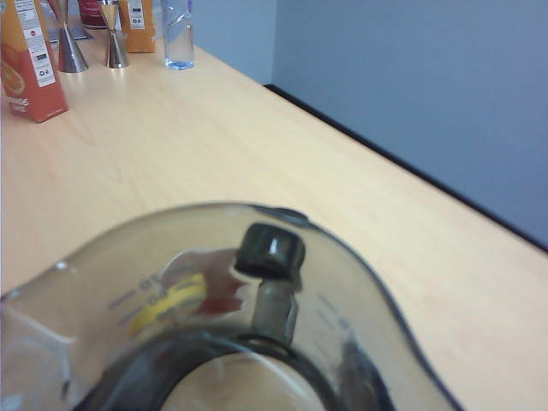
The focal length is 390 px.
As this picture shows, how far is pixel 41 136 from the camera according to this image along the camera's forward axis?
0.62 m

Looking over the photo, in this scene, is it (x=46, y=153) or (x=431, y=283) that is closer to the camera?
(x=431, y=283)

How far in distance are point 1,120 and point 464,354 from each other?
2.487ft

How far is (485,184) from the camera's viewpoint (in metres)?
1.44

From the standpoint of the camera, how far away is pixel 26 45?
593mm

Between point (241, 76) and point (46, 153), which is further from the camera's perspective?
point (241, 76)

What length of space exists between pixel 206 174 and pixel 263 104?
26.7 centimetres

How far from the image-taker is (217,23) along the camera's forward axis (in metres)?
1.95

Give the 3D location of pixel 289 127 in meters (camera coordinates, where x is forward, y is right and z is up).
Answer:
(0.717, 0.020, 0.142)

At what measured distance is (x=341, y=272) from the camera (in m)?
0.45

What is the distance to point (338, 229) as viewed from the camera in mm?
507

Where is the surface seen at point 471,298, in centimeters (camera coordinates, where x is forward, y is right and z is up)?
(43.7, 21.5, -10.5)

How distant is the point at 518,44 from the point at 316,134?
0.91 metres

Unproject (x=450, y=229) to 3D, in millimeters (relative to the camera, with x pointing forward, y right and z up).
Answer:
(528, 232, -34)

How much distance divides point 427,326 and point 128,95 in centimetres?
67.0

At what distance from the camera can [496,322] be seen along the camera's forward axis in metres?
0.41

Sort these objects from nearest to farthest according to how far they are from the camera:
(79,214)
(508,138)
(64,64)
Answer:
(79,214) < (64,64) < (508,138)

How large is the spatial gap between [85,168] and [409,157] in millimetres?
1404

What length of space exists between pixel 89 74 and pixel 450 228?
76.8cm

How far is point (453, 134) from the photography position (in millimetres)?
1474

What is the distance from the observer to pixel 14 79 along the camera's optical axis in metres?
0.62

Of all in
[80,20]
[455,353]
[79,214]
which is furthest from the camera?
[80,20]
